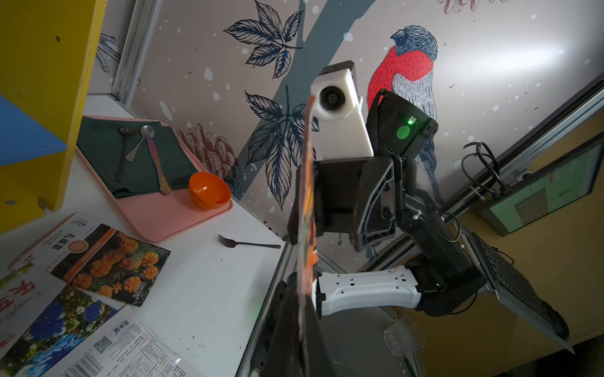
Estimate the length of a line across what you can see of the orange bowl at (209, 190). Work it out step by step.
Real span ≈ 10.9 cm
Edges: (190, 196), (227, 184)
Span in the image = sqrt((227 - 190)^2 + (196 - 184)^2) = 39 px
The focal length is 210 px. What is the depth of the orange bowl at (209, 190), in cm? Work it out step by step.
Depth = focal length * real span / span in the image = 210 * 10.9 / 39 = 58.7 cm
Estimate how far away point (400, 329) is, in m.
0.67
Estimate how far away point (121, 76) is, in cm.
68.6
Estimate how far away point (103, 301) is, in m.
0.33
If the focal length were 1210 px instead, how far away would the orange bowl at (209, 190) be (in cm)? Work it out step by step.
Depth = focal length * real span / span in the image = 1210 * 10.9 / 39 = 338.2 cm
